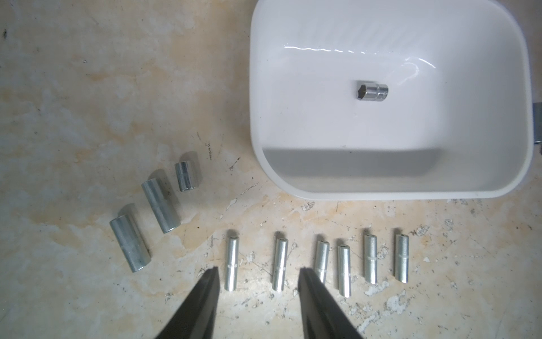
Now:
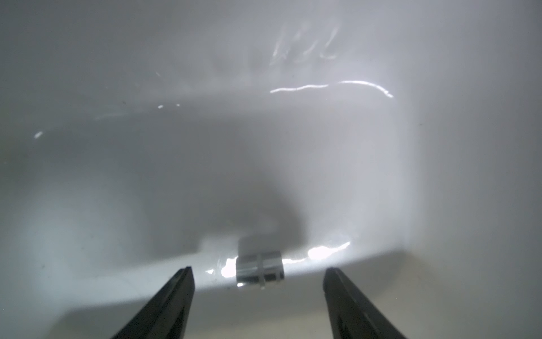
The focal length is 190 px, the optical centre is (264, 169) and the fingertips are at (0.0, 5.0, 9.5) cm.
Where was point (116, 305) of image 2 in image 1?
[292, 149]
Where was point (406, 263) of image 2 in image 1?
[441, 155]
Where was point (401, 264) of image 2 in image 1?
[438, 155]
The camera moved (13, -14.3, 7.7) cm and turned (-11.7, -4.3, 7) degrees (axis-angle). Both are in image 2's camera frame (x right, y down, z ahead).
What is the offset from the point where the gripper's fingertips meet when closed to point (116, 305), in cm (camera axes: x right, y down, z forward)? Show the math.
In image 1: (292, 149)
Lens distortion: small
Without the rotation = (292, 149) rotated by (11.7, 4.3, -7) degrees = (303, 103)
Parallax in y = 103 - 305 = -202 px
Pixels from centre = 103 - 169 = -66 px
Depth = (focal length * move down - pixels from centre * move ahead) / parallax = (190 * (-14.3) - (-66) * 7.7) / (-202) = (-2717 - (-508.2)) / (-202) = -2208.8 / (-202) = 10.9 cm
Right of the camera ~ -8.5 cm
Down from the camera ~ 7.3 cm
From the fingertips = (right, down, depth) - fingertips = (-8.5, 7.3, 10.9) - (0.0, 5.0, 9.5) = (-8.5, 2.3, 1.4) cm
Would the fingertips close on that exact spot? no
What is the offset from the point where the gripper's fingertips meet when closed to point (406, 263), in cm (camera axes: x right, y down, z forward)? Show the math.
In image 1: (441, 155)
Lens distortion: small
Without the rotation = (441, 155) rotated by (11.7, 4.3, -7) degrees = (474, 86)
Parallax in y = 86 - 263 = -177 px
Pixels from centre = 86 - 169 = -83 px
Depth = (focal length * move down - pixels from centre * move ahead) / parallax = (190 * (-14.3) - (-83) * 7.7) / (-177) = (-2717 - (-639.1)) / (-177) = -2077.9 / (-177) = 11.7 cm
Right of the camera ~ 8.8 cm
Down from the camera ~ 5.5 cm
From the fingertips = (right, down, depth) - fingertips = (8.8, 5.5, 11.7) - (0.0, 5.0, 9.5) = (8.8, 0.5, 2.2) cm
Would the fingertips close on that exact spot? no
